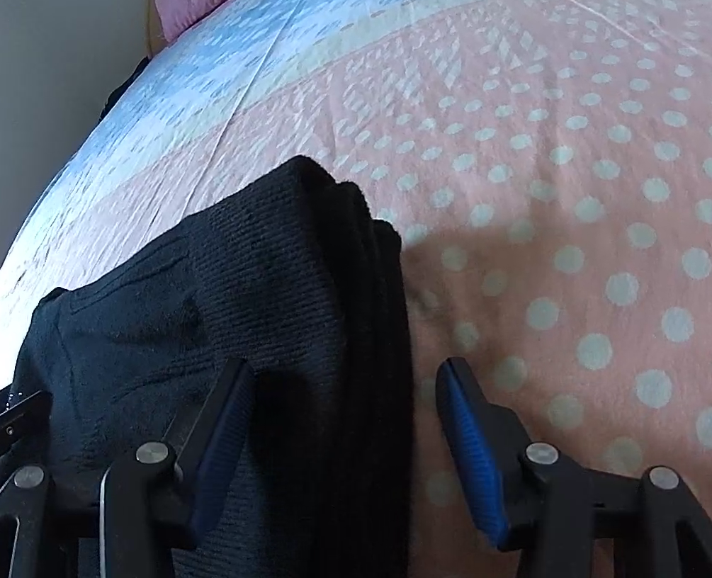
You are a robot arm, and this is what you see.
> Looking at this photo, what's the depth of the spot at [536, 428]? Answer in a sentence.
Seen from the camera, the spot at [536, 428] lies at a depth of 10.2 centimetres.
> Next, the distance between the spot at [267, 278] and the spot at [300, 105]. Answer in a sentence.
The Euclidean distance from the spot at [267, 278] to the spot at [300, 105] measures 22.9 centimetres.
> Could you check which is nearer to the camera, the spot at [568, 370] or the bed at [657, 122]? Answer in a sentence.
For the spot at [568, 370] versus the bed at [657, 122], closer to the camera is the spot at [568, 370].
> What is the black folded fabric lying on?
a polka-dot bed sheet
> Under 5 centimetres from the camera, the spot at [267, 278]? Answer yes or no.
no
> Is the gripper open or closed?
The gripper is open, with a gap between its two fingers.
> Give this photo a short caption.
Gripper reaching for folded black clothing on a bed
